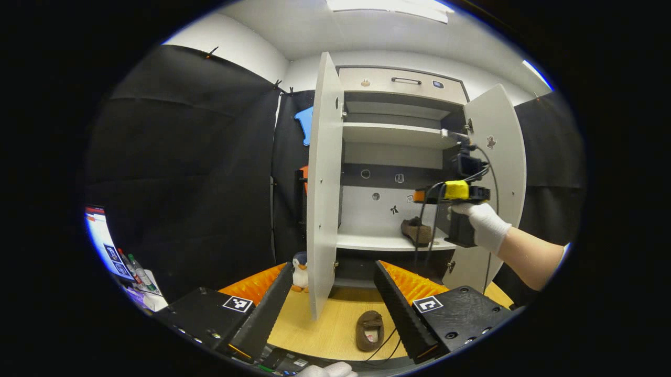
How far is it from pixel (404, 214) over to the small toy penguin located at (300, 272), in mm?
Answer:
579
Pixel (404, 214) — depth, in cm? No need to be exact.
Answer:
77
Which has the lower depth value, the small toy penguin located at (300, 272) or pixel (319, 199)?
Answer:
pixel (319, 199)
